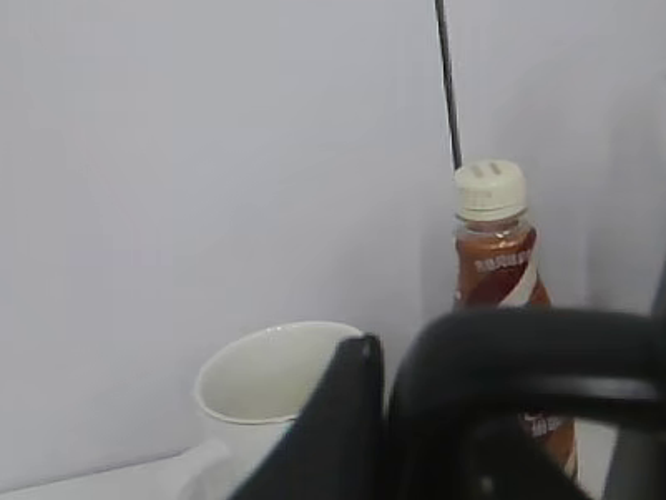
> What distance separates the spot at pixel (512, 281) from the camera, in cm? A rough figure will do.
Around 35 centimetres
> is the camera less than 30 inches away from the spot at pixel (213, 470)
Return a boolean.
True
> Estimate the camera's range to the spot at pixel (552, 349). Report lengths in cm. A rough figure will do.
Around 9 centimetres
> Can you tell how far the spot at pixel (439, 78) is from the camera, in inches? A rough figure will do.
Around 16 inches
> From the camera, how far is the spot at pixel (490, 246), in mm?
Around 352 millimetres
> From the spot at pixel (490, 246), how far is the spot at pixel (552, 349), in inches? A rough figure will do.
Around 11 inches
